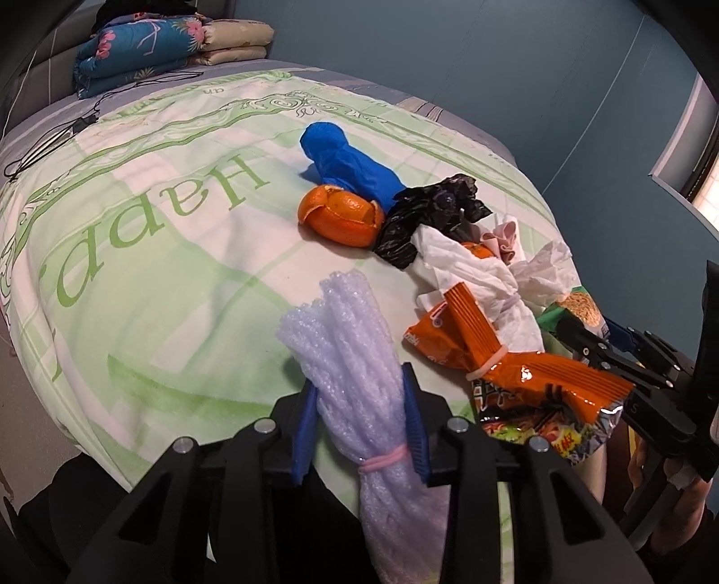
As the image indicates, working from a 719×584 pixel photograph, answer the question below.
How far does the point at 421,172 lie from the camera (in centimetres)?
36.5

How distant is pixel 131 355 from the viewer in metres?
0.11

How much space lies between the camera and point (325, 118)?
40.9 centimetres

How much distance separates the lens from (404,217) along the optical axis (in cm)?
19.0

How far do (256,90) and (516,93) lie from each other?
4.686 feet

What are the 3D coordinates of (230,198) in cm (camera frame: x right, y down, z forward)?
(-11.2, -9.2, 20.6)

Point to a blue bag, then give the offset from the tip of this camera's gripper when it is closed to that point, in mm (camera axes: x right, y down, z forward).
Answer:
(351,162), offset (-8, -162, 92)

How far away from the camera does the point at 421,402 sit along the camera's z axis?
92 millimetres

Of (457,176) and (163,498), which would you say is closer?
(163,498)

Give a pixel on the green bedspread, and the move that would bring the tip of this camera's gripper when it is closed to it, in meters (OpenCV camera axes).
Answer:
(135,252), offset (-0.156, -0.072, 0.012)

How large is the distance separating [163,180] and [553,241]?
359mm

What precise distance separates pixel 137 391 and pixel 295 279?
0.12 m

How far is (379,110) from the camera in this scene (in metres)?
0.55

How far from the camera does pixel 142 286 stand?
0.436 ft

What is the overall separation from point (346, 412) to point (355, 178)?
0.20 meters

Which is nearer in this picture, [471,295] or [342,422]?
[342,422]

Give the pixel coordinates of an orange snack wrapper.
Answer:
(508, 360)

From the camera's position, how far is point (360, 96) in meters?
0.60

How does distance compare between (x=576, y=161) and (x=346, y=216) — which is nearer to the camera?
(x=346, y=216)

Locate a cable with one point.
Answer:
(54, 139)

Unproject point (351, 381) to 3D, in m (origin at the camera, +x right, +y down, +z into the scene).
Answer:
(-0.003, 0.029, 0.105)
